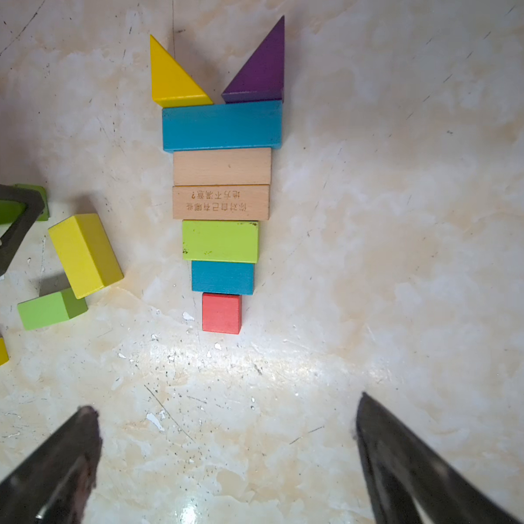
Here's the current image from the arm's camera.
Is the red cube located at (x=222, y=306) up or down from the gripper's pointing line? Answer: down
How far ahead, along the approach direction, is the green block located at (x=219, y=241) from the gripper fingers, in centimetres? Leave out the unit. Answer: 14.4
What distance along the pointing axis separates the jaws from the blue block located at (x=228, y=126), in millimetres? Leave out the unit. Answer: 167
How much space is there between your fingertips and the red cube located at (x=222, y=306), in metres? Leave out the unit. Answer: 0.138
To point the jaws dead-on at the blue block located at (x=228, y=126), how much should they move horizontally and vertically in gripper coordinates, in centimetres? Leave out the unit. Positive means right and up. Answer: [-0.2, 6.9]
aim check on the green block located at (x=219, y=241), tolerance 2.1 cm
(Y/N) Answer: Y.
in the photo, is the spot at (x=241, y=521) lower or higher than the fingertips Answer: Lower.
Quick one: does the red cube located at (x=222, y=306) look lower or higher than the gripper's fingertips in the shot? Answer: Higher.
